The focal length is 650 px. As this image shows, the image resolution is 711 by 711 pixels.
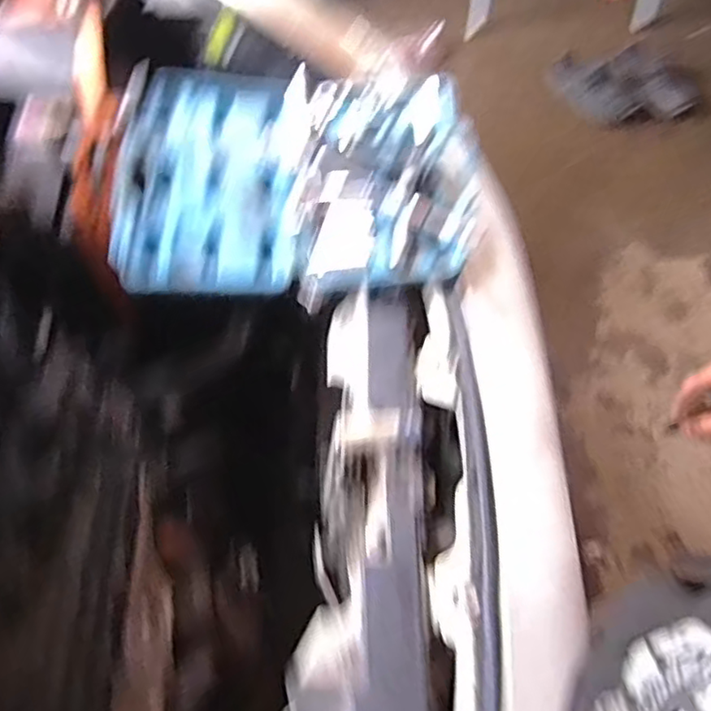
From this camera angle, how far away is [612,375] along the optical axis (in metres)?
1.502

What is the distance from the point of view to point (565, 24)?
68.01 inches

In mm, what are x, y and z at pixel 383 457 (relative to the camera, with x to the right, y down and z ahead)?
(29, 97, 641)

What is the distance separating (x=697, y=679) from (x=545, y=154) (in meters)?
1.705

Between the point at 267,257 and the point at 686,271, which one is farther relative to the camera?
the point at 686,271

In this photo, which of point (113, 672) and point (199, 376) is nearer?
point (113, 672)

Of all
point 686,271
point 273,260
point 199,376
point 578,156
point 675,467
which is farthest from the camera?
point 578,156

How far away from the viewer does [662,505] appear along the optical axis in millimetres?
1344

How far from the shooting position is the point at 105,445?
0.674 meters

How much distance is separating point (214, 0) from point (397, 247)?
1.420ft

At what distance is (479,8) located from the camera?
5.988 ft

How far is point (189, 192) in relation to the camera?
721 millimetres

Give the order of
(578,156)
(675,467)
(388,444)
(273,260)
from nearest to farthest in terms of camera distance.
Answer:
1. (388,444)
2. (273,260)
3. (675,467)
4. (578,156)

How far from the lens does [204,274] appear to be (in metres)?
0.695

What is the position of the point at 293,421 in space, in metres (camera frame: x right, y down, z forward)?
(-0.090, 0.095, 0.979)

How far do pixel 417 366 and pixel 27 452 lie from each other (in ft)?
1.293

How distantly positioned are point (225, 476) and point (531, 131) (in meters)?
1.419

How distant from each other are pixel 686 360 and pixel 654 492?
1.144ft

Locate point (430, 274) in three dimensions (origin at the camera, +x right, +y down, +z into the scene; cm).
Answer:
(8.1, -8.9, 69.4)

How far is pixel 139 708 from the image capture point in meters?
0.677

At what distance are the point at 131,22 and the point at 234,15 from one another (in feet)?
0.826

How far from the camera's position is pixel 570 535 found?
68.4cm

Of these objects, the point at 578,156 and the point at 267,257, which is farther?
the point at 578,156
